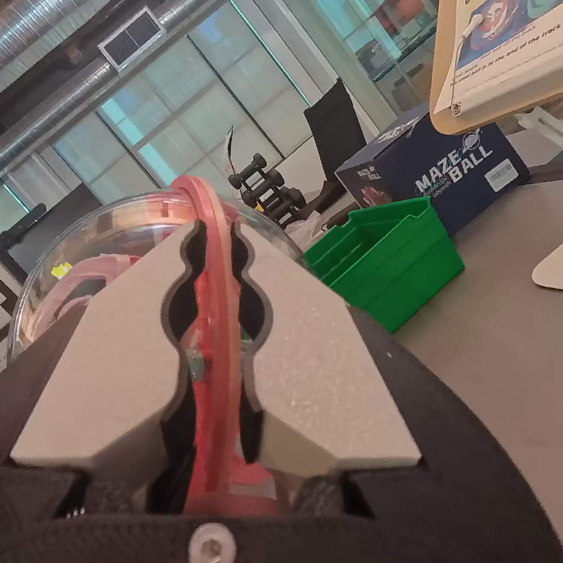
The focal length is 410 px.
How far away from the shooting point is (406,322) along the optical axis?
20.97 inches

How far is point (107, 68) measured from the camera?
4.14 meters

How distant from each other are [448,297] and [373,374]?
18.48 inches

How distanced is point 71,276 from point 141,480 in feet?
0.39

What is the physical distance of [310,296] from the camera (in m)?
0.10

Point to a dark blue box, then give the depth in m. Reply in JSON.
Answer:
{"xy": [460, 173], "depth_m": 0.628}

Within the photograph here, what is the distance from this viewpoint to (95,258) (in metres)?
0.16

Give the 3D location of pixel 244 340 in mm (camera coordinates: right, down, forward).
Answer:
(-14, 20, 146)

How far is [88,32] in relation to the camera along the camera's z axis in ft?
13.31

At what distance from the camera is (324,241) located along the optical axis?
0.70 m

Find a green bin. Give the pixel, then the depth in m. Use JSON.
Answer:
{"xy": [391, 269], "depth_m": 0.512}

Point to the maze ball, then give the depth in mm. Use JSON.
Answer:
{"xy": [99, 237], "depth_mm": 170}

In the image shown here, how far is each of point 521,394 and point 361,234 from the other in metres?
0.40

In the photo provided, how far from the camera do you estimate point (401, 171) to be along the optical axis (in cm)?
61.2

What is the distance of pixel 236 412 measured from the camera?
0.13 m

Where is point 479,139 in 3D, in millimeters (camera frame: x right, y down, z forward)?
(271, -201, 625)
